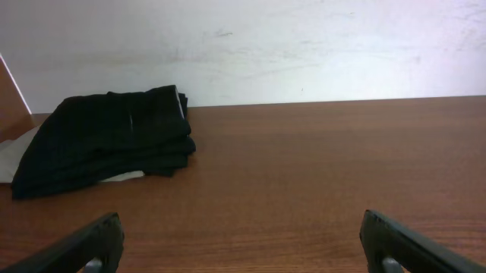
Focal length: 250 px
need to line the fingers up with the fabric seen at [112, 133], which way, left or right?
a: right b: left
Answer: b
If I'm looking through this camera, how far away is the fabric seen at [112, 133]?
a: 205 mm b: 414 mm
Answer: b
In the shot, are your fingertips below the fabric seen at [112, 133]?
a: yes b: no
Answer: a
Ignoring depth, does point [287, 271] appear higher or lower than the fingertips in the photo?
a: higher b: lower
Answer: b
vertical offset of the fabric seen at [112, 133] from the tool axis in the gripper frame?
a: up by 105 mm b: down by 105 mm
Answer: b
